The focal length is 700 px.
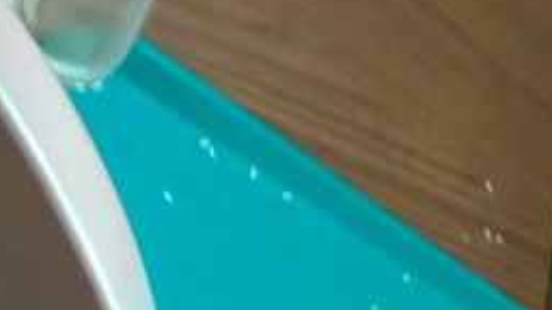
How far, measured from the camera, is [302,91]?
1.312ft

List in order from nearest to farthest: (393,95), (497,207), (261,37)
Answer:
(261,37)
(393,95)
(497,207)

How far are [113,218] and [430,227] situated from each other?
1.305 ft

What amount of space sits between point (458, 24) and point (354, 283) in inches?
8.23

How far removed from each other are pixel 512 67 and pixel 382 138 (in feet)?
0.522

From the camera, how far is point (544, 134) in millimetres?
559

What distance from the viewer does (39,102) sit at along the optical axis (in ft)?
0.228

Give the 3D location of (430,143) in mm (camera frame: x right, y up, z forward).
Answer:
(95, 7, 467)

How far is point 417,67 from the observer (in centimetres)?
47.0

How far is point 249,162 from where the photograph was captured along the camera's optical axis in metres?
0.361

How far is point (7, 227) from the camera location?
9.2 centimetres

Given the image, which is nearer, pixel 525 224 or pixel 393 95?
pixel 393 95

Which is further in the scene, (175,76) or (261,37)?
(261,37)

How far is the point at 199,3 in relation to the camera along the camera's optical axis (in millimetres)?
360

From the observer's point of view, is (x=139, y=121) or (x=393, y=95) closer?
(x=139, y=121)

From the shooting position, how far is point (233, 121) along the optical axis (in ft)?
1.131

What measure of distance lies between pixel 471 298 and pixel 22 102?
0.429m

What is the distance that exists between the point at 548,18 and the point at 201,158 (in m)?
0.364

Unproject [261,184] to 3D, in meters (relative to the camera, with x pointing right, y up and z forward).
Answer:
(-0.009, -0.015, 0.365)

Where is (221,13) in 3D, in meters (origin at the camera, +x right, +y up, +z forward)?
(-0.030, 0.074, 0.368)

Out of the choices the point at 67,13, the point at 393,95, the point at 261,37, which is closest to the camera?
the point at 67,13

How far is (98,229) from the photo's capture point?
0.232 feet

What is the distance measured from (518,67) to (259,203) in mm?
276
